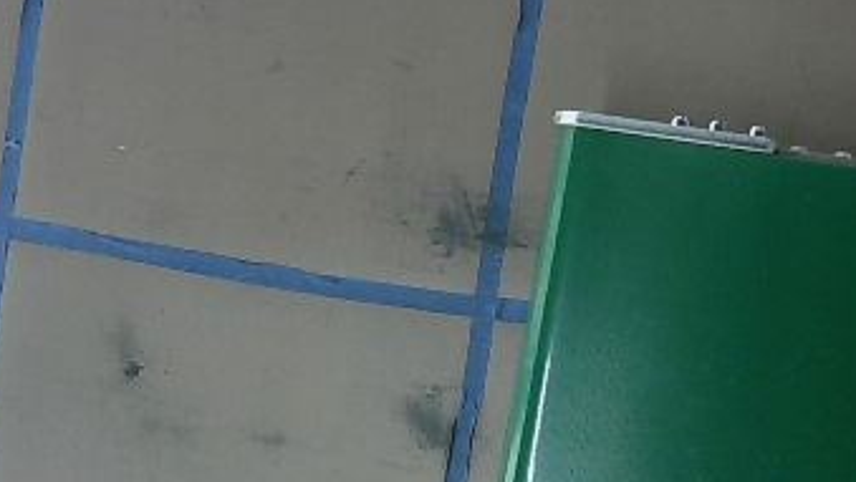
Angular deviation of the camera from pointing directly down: 14 deg
